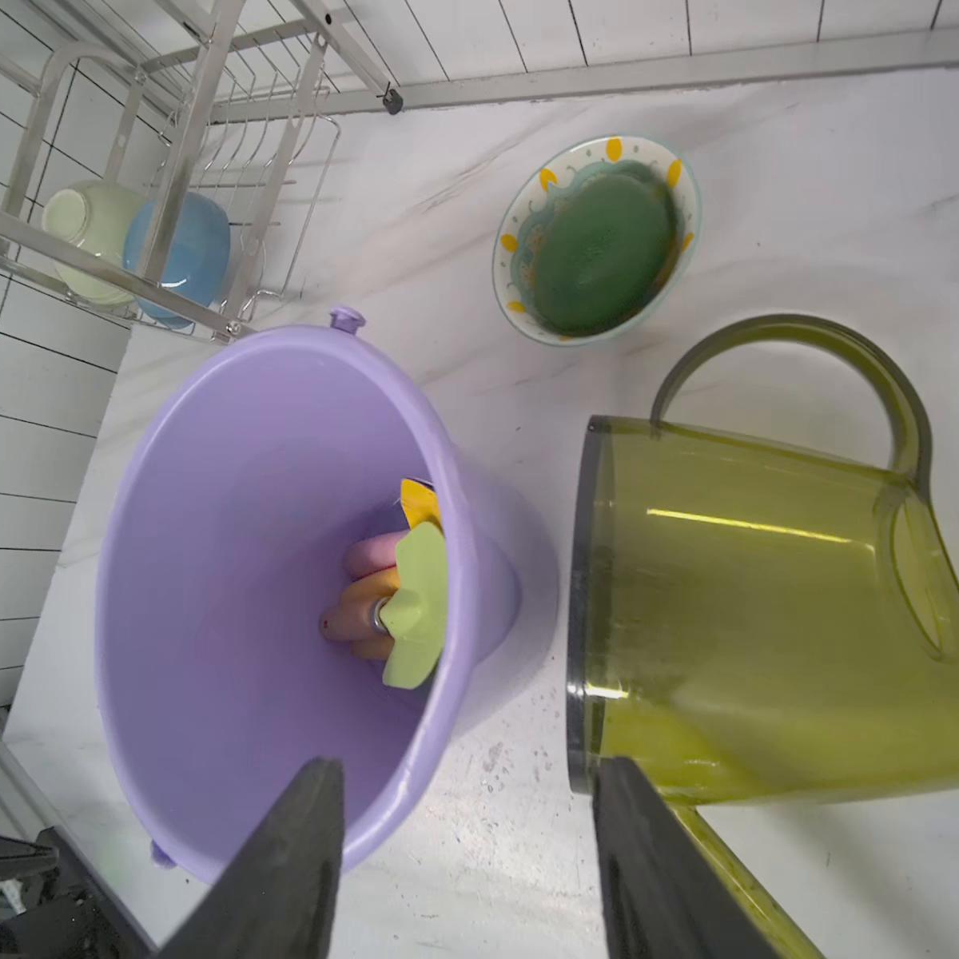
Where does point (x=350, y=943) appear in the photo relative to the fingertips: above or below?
Below.
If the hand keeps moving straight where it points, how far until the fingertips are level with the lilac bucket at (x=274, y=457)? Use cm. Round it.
22 centimeters.
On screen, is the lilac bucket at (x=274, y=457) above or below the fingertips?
Above.
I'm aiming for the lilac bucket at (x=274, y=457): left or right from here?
Left.
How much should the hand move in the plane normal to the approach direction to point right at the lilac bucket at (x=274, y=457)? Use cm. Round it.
Left 12 centimeters, then down 4 centimeters.
